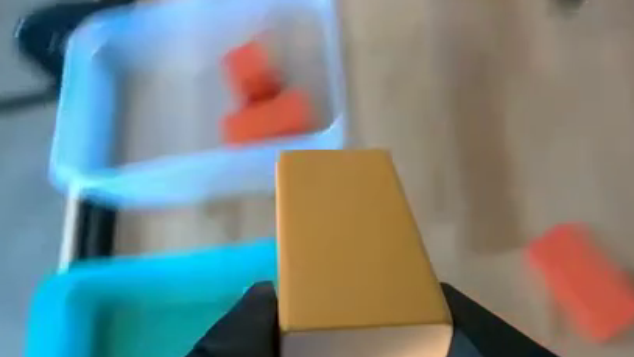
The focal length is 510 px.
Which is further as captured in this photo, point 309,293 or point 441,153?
point 441,153

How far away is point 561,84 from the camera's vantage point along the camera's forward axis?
329 mm

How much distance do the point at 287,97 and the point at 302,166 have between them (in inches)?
9.22

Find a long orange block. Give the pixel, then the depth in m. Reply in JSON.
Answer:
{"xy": [351, 242], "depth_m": 0.101}

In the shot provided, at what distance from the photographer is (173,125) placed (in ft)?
1.260

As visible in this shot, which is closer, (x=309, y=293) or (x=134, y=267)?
(x=309, y=293)

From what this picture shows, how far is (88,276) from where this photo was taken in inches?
11.07

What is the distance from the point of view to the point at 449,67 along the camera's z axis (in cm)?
35.4

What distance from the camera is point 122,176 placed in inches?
11.90

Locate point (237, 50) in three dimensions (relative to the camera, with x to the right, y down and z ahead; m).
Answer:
(-0.056, -0.089, 0.361)

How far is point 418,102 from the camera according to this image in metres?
0.348

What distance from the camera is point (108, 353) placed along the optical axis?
31.5 centimetres

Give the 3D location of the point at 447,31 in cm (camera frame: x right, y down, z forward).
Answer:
(9.2, -10.3, 36.7)

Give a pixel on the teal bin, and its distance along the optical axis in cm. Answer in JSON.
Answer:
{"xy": [144, 334], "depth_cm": 31.8}

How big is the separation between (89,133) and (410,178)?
22.3cm

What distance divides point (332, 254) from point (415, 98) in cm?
26.9

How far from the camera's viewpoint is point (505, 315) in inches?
10.87

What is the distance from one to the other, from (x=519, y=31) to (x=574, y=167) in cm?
10.6

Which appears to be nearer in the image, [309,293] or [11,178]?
[309,293]
